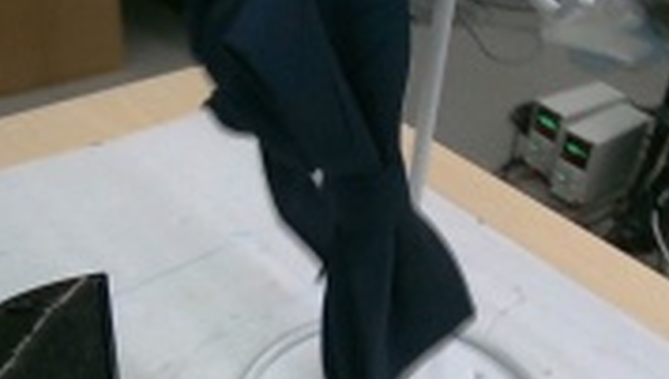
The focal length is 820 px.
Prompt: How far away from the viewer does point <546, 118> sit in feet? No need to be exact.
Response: The camera is 6 ft from point <546, 118>.

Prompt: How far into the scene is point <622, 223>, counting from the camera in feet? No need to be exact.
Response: Roughly 5 ft from the viewpoint.

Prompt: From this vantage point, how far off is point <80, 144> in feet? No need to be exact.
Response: Close to 2 ft.

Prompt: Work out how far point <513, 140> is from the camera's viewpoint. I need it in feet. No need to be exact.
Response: Estimated at 6 ft.

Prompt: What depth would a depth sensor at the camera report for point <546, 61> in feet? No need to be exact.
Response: That's 8 ft.

